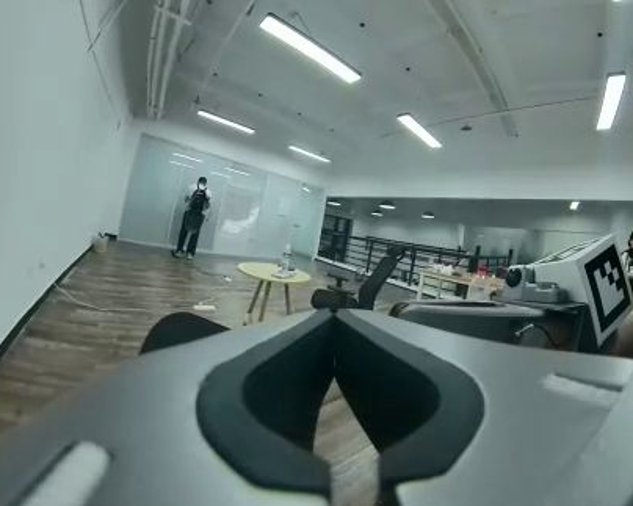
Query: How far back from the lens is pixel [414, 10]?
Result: 1.44 m
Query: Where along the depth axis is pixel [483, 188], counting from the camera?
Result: 3.68 m
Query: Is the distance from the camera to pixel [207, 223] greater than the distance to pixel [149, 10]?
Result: Yes
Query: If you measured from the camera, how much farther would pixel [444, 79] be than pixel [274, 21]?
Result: 1.05 m
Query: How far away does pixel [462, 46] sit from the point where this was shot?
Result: 1.57 m
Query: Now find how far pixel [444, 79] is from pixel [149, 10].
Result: 3.84 m
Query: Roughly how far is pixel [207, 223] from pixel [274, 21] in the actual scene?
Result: 4.29 m
